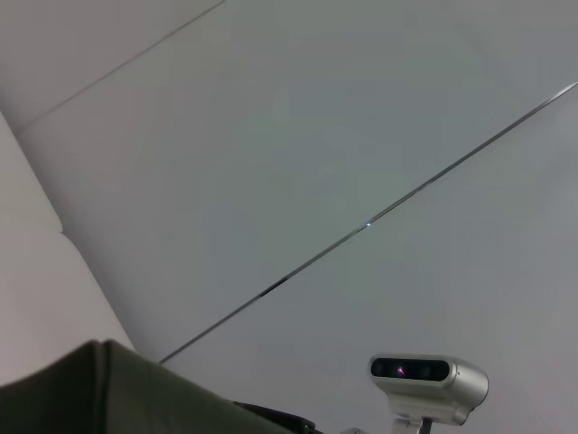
distance the spot at pixel x=246, y=222 and the spot at pixel x=315, y=52
[centimeters] Leave out the unit.
Answer:
26.2
please estimate depth for the spot at pixel x=315, y=52
[centimeters] Leave out the unit.
Answer:
78.3
What's the depth of the spot at pixel x=246, y=222 in this frame, in centimeters? Leave out the unit.
Answer:
74.1
Range to the spot at pixel x=299, y=254, in centimeters? Leave out the unit.
Answer:
72.6
Depth estimate for the spot at pixel x=526, y=287, please. [centimeters] Leave out the unit.
Answer:
69.0
Find the distance between the spot at pixel x=324, y=164 and the camera. [centimeters] Leave out the unit.
Answer:
74.8
Can you see whether the spot at pixel x=435, y=232 or the spot at pixel x=28, y=28 is farther from the camera?
Answer:
spot at pixel x=28, y=28
